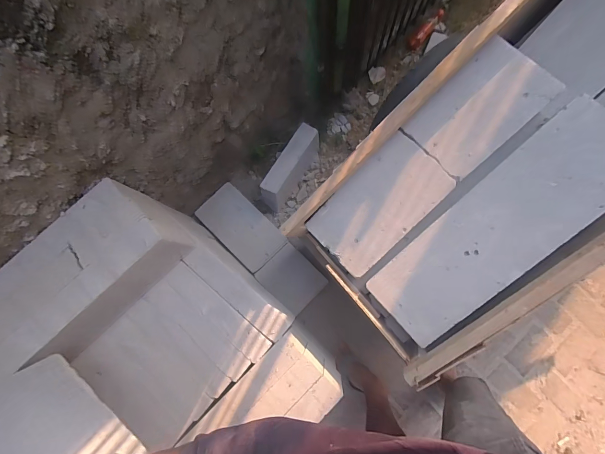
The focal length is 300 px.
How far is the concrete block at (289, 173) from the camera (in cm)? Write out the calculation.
Edge pixels: (316, 129), (265, 203)
Actual size ≈ 37.0 cm
Size in pixels = √((316 − 265)² + (203 − 129)²) = 90 px
Distance from the camera = focal length × actual size / size in pixels = 300 × 37.0 / 90 = 123.3 cm
